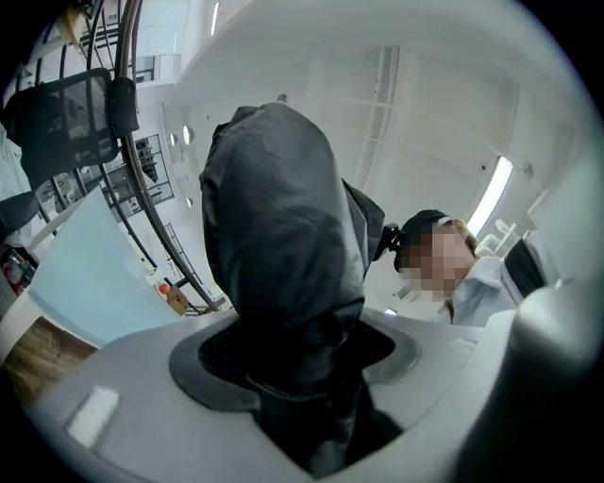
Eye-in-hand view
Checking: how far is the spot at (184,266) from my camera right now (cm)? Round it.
It's roughly 113cm from the lens.

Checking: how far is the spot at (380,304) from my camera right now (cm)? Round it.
It's roughly 282cm from the lens.

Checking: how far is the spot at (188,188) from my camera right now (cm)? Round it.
It's roughly 552cm from the lens.

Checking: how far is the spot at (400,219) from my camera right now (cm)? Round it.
It's roughly 192cm from the lens.

